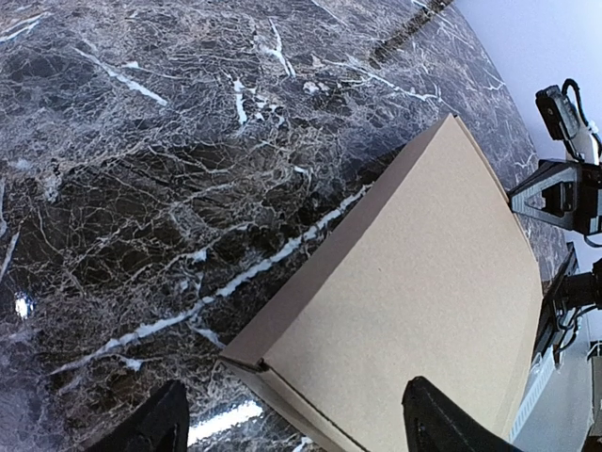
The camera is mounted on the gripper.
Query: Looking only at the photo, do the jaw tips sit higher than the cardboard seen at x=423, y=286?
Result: No.
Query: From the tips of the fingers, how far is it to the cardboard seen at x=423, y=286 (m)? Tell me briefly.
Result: 0.107 metres away.
